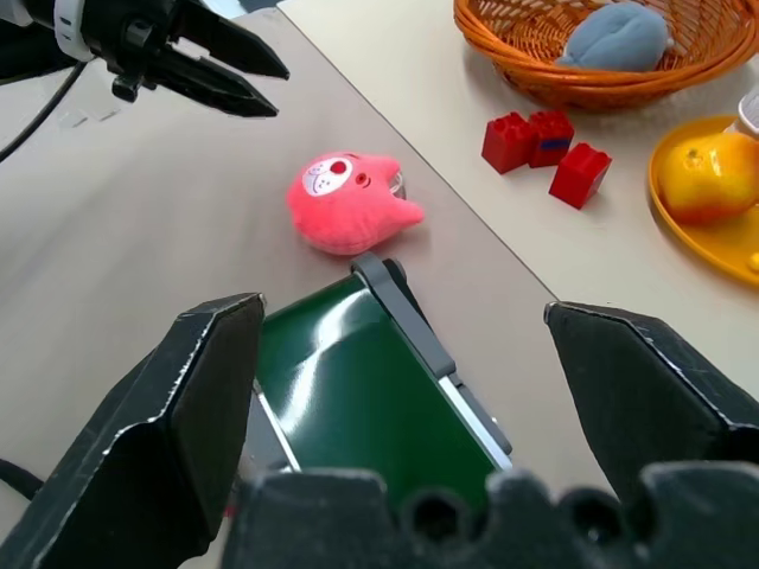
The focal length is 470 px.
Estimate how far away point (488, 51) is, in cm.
43.0
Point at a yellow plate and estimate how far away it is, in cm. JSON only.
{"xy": [728, 243], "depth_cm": 35.9}
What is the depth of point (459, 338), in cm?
32.9
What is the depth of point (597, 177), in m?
0.369
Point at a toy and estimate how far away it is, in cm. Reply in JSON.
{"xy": [623, 36], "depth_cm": 41.6}
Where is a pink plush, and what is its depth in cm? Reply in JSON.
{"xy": [346, 210], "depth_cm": 33.3}
